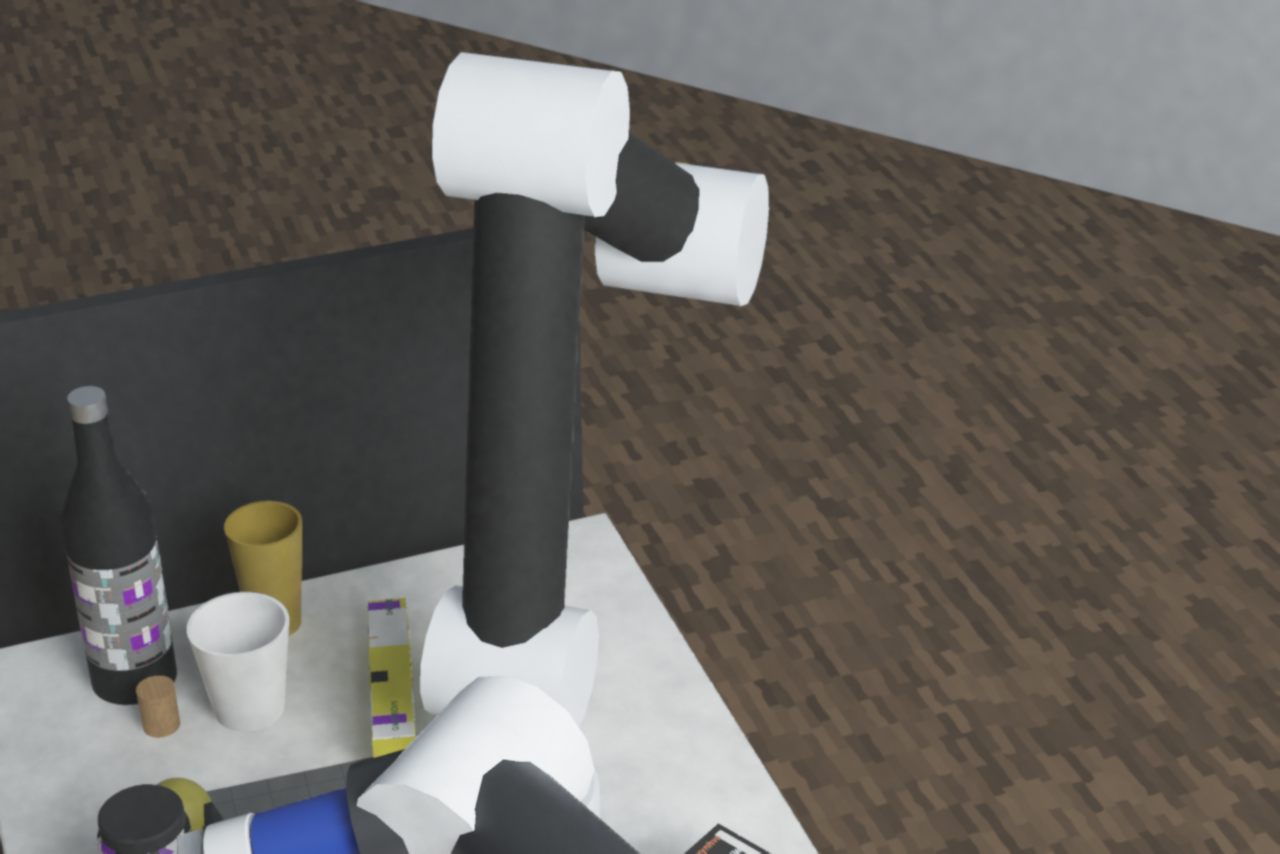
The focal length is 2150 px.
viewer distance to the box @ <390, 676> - 1.85 m
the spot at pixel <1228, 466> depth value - 3.42 m
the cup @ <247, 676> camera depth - 1.82 m
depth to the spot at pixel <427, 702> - 1.67 m
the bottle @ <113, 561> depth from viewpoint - 1.81 m
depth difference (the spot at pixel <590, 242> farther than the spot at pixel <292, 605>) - 2.08 m
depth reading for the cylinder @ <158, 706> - 1.84 m
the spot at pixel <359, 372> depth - 2.06 m
